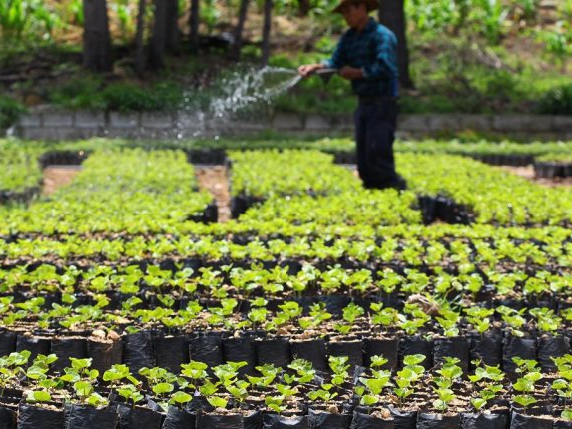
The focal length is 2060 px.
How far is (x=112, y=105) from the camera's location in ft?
103

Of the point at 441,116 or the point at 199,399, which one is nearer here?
the point at 199,399

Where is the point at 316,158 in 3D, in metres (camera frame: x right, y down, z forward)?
(0.35, -0.64, 23.53)

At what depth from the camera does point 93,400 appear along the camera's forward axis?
24.9ft

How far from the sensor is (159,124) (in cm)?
3144

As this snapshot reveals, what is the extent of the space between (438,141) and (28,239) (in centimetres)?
1729

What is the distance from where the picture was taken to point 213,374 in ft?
30.8

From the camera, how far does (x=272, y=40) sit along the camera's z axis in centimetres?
3925

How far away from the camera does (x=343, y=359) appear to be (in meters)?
8.40

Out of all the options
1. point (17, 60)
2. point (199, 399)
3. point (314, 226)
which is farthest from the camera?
point (17, 60)

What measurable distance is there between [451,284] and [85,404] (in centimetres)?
413

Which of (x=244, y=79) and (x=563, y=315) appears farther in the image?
(x=244, y=79)

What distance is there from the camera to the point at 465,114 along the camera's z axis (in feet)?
110

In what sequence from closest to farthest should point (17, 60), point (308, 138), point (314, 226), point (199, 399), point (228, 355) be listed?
point (199, 399), point (228, 355), point (314, 226), point (308, 138), point (17, 60)

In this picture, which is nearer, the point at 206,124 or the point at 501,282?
the point at 501,282

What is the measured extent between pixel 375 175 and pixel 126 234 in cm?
511

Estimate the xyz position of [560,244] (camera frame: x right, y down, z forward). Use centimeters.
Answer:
(178, 20, 1338)

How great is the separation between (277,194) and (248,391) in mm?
9746

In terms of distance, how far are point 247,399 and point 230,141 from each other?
20328mm

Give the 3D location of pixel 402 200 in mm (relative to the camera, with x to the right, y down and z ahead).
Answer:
(973, -121, 17170)

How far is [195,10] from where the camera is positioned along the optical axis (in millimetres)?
35324

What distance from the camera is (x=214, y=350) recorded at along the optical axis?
31.0 feet

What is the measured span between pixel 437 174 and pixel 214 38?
17.3 metres
